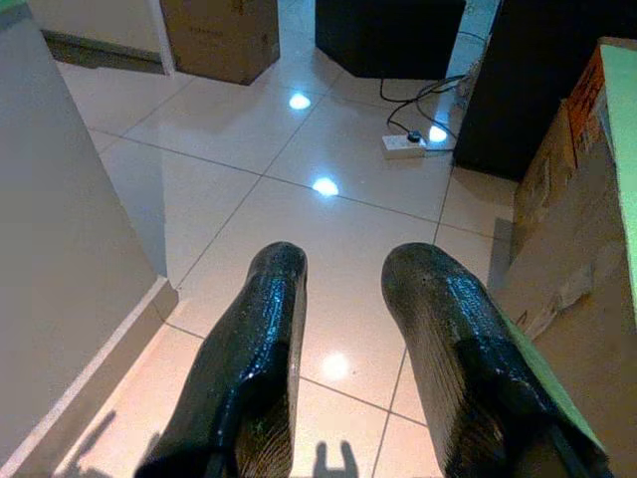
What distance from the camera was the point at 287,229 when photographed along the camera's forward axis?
1.010 metres

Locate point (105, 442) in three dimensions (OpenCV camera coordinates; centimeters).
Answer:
(-37.7, 36.3, 70.4)

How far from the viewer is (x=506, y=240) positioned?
3.301 ft

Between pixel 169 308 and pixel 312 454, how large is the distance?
0.415 m

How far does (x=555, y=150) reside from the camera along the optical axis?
85.1 centimetres

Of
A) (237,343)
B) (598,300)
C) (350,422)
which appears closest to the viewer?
(237,343)

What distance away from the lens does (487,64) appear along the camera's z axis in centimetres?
94.9

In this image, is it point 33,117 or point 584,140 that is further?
point 584,140

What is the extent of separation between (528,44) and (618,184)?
26.71 inches

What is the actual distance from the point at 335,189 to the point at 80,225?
657 millimetres

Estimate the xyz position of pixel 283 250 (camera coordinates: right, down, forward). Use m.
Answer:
(-0.008, 0.003, 0.093)

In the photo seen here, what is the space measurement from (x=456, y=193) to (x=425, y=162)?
0.147m

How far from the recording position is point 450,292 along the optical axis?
0.073 m

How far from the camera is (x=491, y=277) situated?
92.8 centimetres

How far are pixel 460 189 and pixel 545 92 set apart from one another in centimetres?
31.3

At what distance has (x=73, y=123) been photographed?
0.547 meters

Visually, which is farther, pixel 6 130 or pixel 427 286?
pixel 6 130

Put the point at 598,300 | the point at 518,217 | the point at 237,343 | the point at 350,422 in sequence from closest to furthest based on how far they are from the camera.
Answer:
the point at 237,343, the point at 598,300, the point at 350,422, the point at 518,217

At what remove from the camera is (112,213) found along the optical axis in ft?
2.195

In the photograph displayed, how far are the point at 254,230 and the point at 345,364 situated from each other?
40.1 cm

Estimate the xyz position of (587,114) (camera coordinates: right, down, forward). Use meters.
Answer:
(0.506, -0.231, 0.758)

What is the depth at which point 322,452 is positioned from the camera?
2.299 feet

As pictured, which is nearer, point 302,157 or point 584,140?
point 584,140
